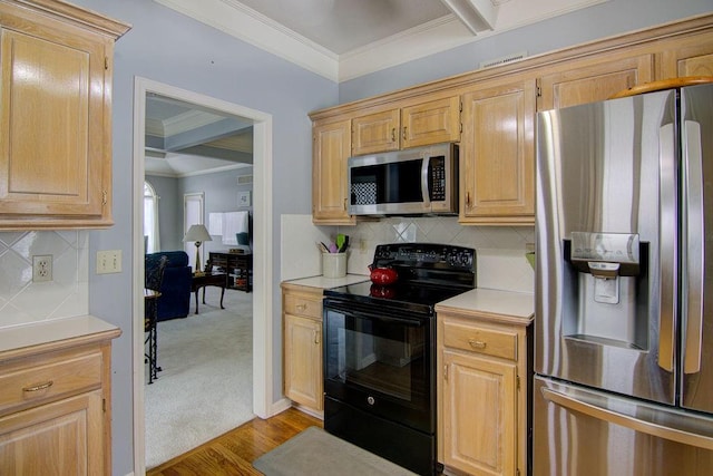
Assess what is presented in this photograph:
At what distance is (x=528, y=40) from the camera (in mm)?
2352

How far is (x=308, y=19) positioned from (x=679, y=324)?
8.87ft

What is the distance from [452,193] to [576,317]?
1021mm

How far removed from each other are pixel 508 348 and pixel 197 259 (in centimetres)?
591

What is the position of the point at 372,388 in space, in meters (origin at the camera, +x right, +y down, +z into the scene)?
(0.10, 0.89, 2.25)

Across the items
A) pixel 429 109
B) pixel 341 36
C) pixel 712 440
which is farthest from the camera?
pixel 341 36

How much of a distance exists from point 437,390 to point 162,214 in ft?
29.3

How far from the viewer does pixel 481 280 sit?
2.49m

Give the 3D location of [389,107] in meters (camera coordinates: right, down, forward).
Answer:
(0.22, -0.88, 2.56)

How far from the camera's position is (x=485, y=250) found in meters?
2.48

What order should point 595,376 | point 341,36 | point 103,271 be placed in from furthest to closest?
point 341,36, point 103,271, point 595,376

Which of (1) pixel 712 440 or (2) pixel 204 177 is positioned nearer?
(1) pixel 712 440

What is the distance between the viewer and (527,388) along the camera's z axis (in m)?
1.75

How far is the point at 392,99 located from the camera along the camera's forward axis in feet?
8.34

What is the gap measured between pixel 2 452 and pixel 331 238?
90.7 inches

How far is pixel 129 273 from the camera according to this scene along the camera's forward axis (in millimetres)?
1986

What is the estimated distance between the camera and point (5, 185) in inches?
55.4

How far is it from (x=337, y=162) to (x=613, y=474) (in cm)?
233

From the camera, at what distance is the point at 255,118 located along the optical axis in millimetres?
2635

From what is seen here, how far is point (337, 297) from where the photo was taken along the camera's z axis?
240 centimetres

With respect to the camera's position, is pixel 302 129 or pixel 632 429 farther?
pixel 302 129

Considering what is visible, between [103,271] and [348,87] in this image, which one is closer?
[103,271]

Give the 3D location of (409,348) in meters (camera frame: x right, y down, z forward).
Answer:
(0.29, 0.61, 2.09)
